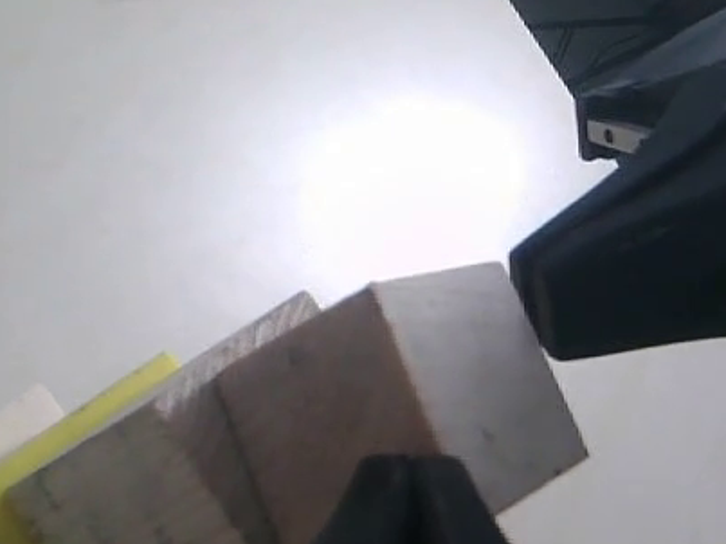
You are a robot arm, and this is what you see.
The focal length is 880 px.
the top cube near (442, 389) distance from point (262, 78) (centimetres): 42.0
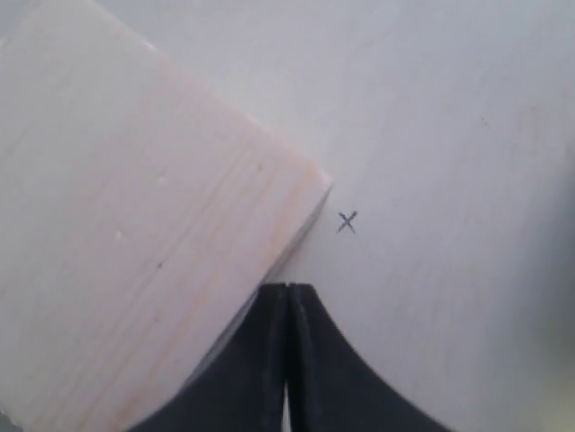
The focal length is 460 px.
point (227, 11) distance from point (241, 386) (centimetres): 15.2
